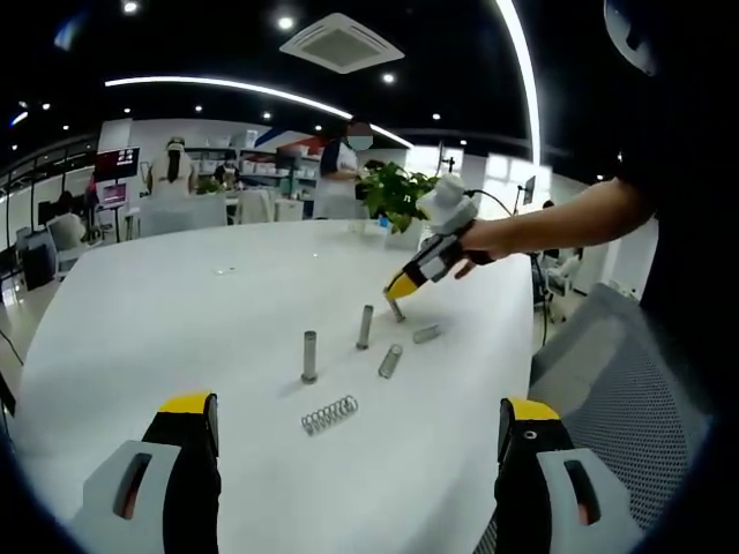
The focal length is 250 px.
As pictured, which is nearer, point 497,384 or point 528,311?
point 497,384

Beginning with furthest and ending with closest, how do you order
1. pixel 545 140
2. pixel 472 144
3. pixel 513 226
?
pixel 472 144 > pixel 545 140 > pixel 513 226

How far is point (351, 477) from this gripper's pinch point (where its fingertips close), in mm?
88

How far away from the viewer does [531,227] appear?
0.891 feet

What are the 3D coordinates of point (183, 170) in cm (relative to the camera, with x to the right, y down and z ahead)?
(-162.2, -103.7, 153.3)

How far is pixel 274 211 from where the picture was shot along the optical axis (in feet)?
9.296

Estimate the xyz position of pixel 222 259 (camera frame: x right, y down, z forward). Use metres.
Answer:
(-0.366, -0.071, 0.545)

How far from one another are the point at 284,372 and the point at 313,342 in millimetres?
61

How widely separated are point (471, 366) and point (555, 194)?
200.76 inches

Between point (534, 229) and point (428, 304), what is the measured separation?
246 millimetres

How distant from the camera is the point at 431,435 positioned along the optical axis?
18.5 cm

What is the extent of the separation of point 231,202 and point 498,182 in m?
4.746

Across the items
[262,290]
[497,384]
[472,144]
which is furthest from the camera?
[472,144]

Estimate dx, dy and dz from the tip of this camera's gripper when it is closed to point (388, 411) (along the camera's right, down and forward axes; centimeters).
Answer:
(1.8, 6.0, 9.5)

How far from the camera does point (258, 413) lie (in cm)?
18.1

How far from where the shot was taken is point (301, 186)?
4284 millimetres

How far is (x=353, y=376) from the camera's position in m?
0.252

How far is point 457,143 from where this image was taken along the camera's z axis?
4.278 meters

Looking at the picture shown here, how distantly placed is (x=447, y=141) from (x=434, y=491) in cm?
558.8

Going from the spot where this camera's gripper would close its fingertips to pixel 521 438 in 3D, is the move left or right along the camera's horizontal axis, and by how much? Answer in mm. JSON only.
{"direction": "right", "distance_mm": 53}

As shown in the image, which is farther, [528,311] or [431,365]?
[528,311]

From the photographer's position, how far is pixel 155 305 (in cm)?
29.3

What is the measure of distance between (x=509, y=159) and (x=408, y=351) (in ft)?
17.245

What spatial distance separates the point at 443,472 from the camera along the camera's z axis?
0.148 m

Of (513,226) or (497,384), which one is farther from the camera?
(513,226)

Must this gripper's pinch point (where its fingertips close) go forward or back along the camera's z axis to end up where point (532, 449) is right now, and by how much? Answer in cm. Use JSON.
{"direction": "back", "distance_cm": 6.1}

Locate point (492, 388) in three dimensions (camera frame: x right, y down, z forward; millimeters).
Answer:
(154, 123, 249)
